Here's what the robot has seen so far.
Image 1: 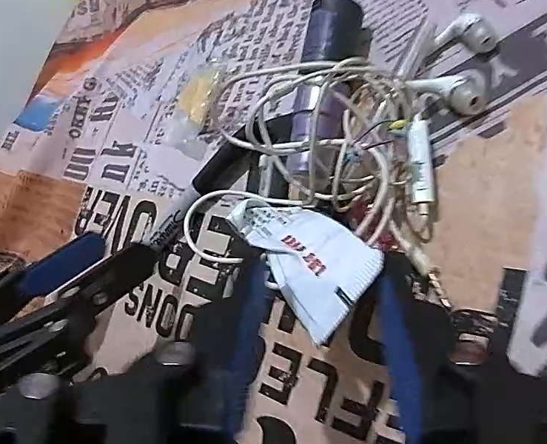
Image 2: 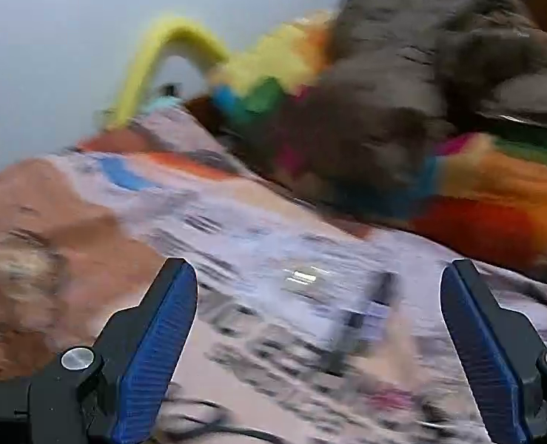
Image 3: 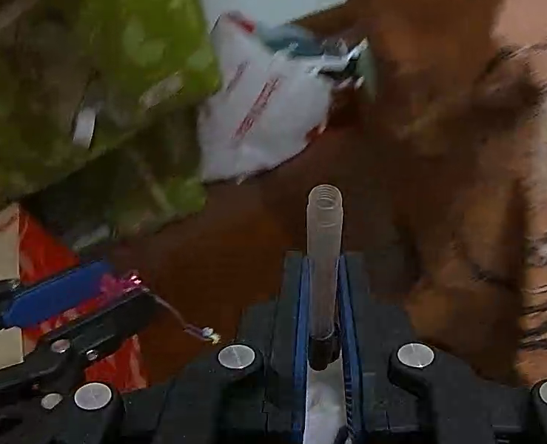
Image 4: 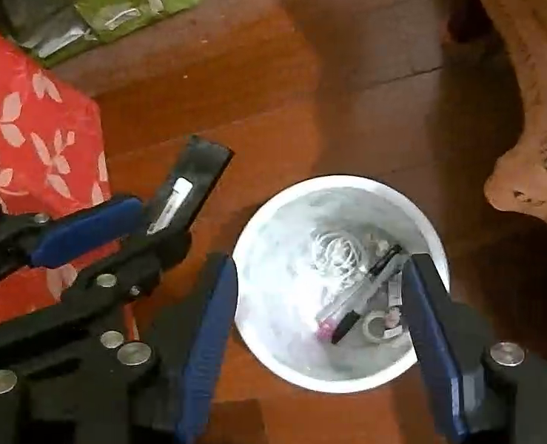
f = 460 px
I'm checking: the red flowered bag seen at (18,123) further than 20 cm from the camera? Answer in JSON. {"value": true}
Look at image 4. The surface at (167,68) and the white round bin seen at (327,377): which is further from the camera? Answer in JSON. {"value": "surface at (167,68)"}
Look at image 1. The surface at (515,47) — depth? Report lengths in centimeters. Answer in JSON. {"value_cm": 15.0}
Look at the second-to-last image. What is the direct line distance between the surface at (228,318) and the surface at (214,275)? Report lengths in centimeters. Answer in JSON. {"value_cm": 9.1}
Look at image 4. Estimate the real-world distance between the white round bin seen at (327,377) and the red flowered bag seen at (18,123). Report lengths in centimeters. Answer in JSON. {"value_cm": 42.0}
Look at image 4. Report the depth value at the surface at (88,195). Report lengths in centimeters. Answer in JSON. {"value_cm": 57.6}
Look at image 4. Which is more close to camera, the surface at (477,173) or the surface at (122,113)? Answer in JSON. {"value": "surface at (477,173)"}
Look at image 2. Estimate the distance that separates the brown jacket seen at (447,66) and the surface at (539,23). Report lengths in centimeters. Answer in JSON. {"value_cm": 229.2}
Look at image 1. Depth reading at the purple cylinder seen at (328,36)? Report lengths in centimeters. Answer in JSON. {"value_cm": 18.7}
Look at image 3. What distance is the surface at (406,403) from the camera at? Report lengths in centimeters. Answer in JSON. {"value_cm": 7.3}
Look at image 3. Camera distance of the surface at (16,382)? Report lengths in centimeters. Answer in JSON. {"value_cm": 12.7}
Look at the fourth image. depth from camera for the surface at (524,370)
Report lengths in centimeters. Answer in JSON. {"value_cm": 6.9}
